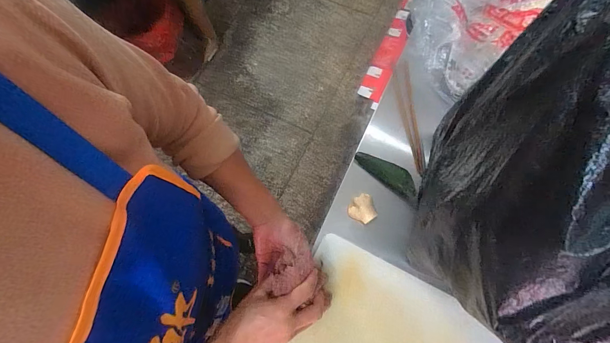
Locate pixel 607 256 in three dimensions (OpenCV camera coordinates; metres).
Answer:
(0.162, 0.045, 0.162)

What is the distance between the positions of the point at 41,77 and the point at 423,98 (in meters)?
0.590

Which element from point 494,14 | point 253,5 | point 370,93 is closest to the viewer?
point 494,14

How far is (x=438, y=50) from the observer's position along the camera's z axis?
590 mm

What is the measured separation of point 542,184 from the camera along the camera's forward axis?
185mm

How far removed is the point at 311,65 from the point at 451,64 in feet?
3.518

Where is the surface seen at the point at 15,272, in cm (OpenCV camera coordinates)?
(-15.9, 5.6, 16.6)

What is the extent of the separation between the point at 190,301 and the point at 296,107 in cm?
130.1

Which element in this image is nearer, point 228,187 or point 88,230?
point 88,230

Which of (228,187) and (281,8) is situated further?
(281,8)

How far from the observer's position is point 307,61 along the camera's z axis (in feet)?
5.181

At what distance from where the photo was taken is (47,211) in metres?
0.181

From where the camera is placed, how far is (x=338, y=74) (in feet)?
5.047

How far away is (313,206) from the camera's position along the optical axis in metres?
1.362

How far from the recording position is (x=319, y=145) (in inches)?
56.79

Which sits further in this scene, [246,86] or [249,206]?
[246,86]

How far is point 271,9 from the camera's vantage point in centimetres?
167.9

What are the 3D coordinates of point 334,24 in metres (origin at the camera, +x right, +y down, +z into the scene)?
(0.159, -0.802, 1.644)

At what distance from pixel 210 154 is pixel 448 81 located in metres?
0.450

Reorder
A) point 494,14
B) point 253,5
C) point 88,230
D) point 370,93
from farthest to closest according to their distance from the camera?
1. point 253,5
2. point 370,93
3. point 494,14
4. point 88,230

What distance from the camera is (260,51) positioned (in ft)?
5.250

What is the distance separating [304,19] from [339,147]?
30.73 inches

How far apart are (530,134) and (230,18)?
1.783 metres
